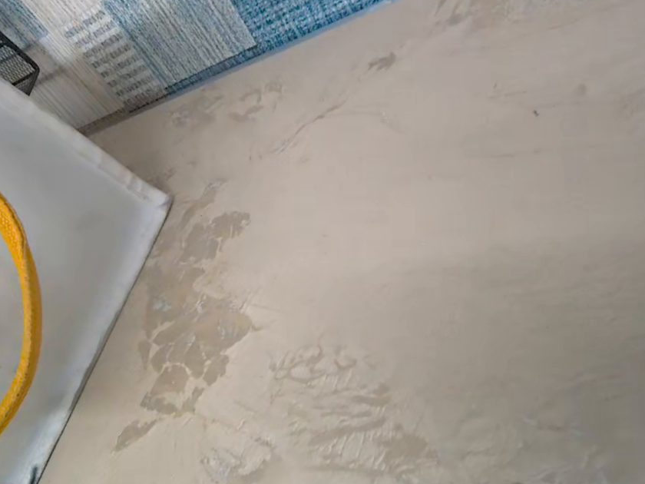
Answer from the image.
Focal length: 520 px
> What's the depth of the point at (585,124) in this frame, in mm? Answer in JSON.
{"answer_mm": 291}
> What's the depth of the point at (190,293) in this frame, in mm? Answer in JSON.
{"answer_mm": 366}
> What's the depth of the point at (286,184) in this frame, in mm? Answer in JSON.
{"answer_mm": 379}
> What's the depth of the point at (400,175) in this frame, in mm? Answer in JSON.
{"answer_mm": 332}
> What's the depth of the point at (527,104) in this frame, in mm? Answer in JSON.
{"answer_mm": 315}
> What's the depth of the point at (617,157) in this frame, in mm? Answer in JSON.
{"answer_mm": 272}
